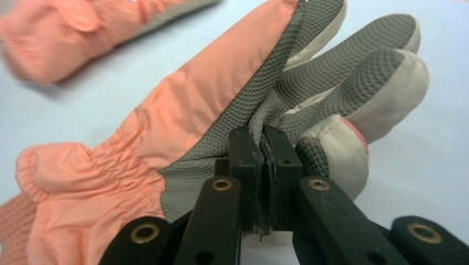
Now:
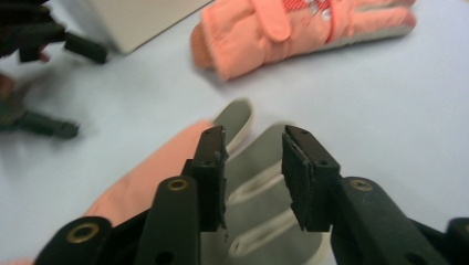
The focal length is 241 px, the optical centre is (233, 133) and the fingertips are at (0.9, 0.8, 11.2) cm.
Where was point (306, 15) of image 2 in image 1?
[111, 0]
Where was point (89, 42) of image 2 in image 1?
out of view
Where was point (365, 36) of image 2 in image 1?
[179, 9]
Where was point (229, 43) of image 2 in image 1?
[35, 46]
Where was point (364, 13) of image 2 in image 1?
out of view
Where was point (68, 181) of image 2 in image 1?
out of view
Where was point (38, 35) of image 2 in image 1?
out of view
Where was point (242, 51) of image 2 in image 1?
[53, 50]
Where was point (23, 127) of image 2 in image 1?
out of view
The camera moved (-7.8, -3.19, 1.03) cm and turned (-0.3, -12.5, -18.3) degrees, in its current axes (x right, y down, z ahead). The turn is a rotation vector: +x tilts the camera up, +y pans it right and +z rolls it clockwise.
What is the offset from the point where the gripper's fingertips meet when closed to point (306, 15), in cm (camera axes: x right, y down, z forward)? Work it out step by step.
In image 1: (111, 0)
Lens distortion: small
With the camera's turn undone = (111, 0) rotated by (0.3, 12.5, 18.3) degrees = (214, -15)
Disparity in x = 214 - 306 = -92 px
Pixels from centre = 214 - 233 = -19 px
Depth = (focal length · move right - pixels from centre · move ahead) / disparity = (241 · (-7.8) - (-19) · 1.03) / (-92) = (-1879.8 - (-19.57)) / (-92) = -1860.23 / (-92) = 20.2 cm
Right of the camera = (x - centre x) · depth / focal length = (306 - 233) · 20.2 / 241 = 6.1 cm
Down from the camera = (y - centre y) · depth / focal length = (15 - 133) · 20.2 / 241 = -9.9 cm
Offset = (right, down, depth) - fingertips = (6.1, -9.9, 20.2) - (0.9, 0.8, 11.2) = (5.2, -10.7, 9.0) cm
Is that point where the fingertips would close? no
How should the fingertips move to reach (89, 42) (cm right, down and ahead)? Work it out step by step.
In image 1: out of view, so can't triangulate
Estimated depth ≈ 25.0 cm
Right of the camera ≈ -15.2 cm
Down from the camera ≈ -9.5 cm
Offset = (right, down, depth) - fingertips = (-15.2, -9.5, 25.0) - (0.9, 0.8, 11.2) = (-16.1, -10.3, 13.8) cm
Is that point where the fingertips would close? no
